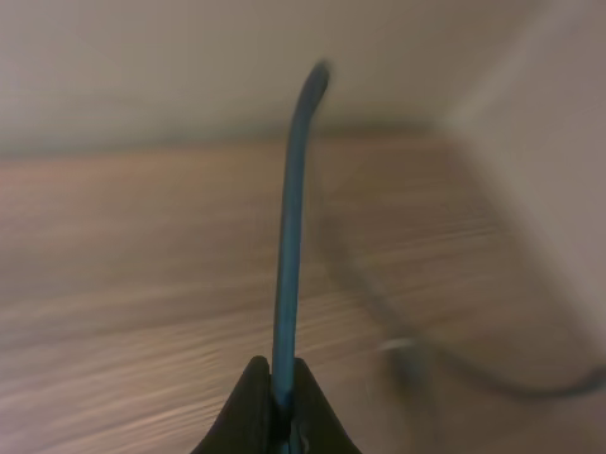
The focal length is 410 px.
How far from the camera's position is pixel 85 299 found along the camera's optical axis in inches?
8.99

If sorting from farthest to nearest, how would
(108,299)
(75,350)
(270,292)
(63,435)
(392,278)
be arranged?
1. (392,278)
2. (270,292)
3. (108,299)
4. (75,350)
5. (63,435)

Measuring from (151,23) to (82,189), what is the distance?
4.53 inches

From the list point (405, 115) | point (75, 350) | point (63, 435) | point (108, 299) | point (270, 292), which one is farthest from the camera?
point (405, 115)

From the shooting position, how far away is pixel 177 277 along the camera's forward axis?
25.6cm

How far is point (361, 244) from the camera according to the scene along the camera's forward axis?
32.8cm

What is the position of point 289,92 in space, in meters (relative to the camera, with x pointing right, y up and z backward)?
(-0.011, 0.106, -0.324)

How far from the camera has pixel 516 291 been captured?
363 mm

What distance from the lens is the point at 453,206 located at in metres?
0.396

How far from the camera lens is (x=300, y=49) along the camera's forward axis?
29.3 centimetres

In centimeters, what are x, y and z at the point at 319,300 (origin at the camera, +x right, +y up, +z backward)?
(1.1, -5.1, -28.6)

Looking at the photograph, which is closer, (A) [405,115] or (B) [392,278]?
(B) [392,278]

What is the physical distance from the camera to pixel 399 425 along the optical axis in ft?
0.846

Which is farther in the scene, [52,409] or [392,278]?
[392,278]

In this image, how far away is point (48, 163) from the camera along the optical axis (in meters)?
0.266

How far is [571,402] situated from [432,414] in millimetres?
127

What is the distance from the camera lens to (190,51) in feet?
0.840

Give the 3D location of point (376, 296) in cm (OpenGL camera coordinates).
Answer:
(5.4, -5.1, -30.6)

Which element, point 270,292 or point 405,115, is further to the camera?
point 405,115

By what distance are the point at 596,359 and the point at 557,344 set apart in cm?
3.8

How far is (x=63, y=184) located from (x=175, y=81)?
0.101 m

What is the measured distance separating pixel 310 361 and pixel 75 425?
134 millimetres

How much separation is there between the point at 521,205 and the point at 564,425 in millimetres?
189
